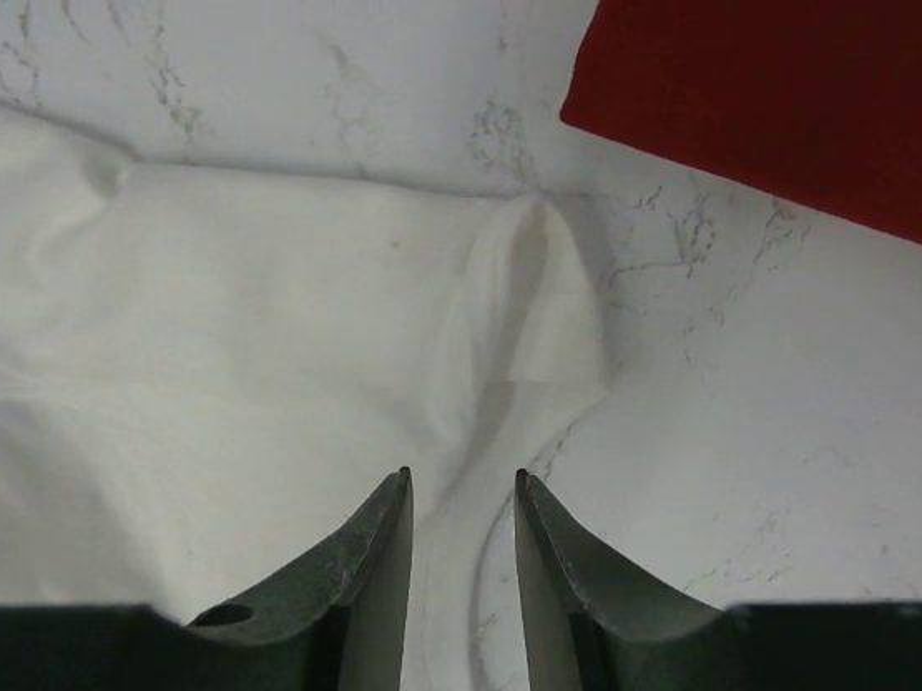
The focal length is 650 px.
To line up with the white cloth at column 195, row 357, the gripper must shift left.
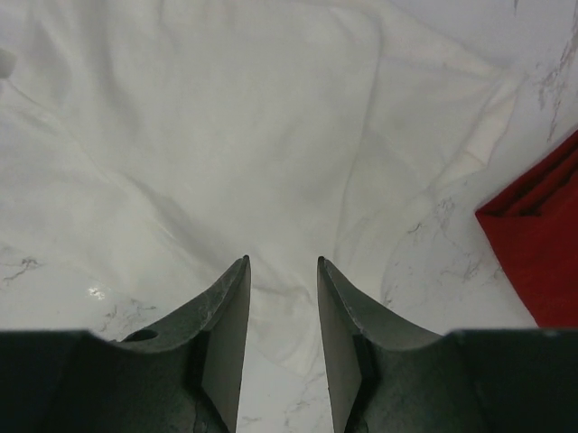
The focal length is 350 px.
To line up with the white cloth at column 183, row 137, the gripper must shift left.
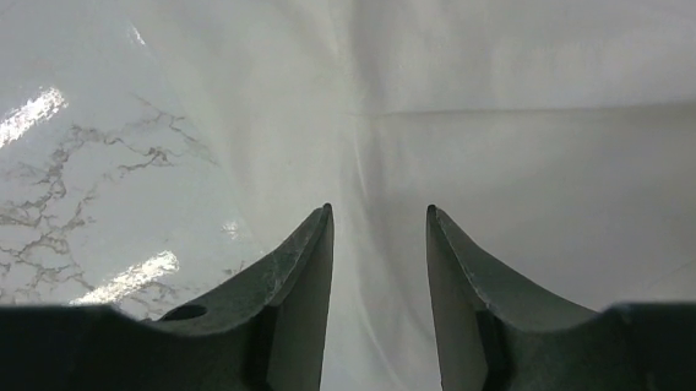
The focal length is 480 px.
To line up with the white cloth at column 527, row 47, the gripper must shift right.
